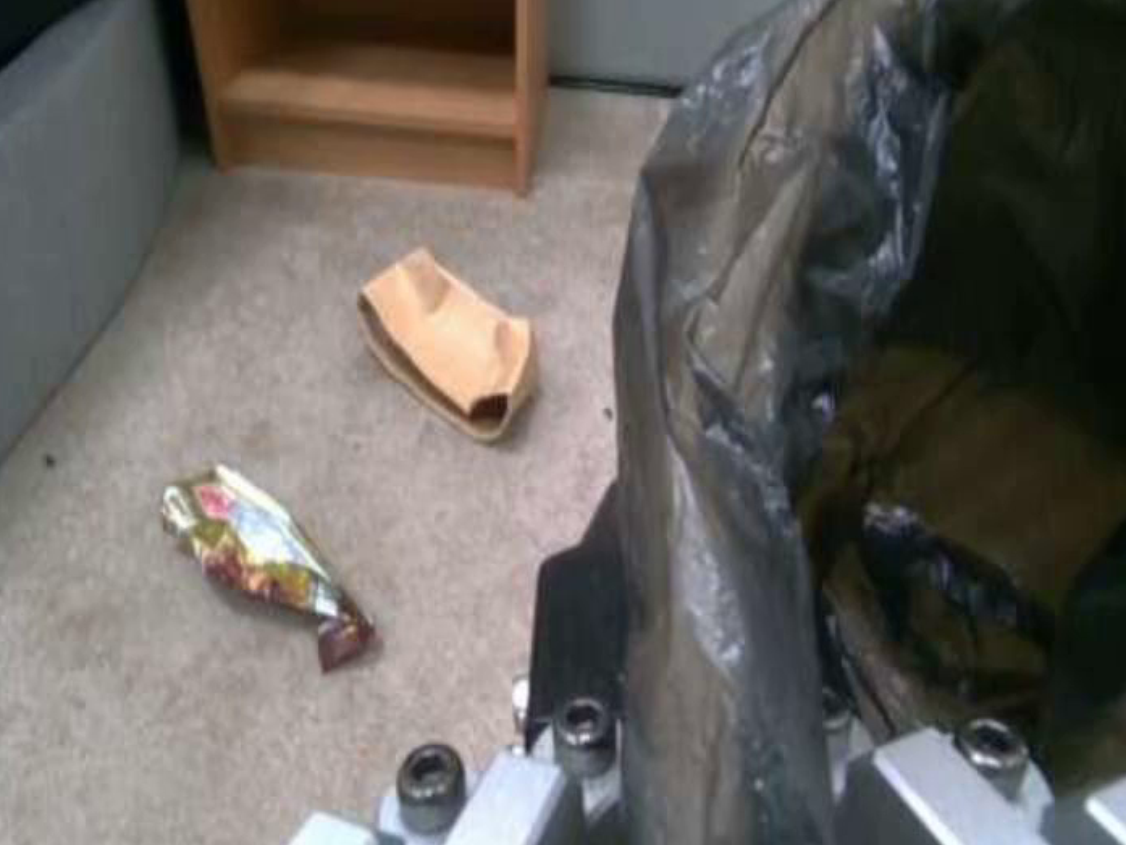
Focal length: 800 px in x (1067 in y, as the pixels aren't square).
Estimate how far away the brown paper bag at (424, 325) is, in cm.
74.7
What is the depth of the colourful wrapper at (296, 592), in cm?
60.5
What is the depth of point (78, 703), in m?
0.523
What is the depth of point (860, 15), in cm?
12.0
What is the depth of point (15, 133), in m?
0.628
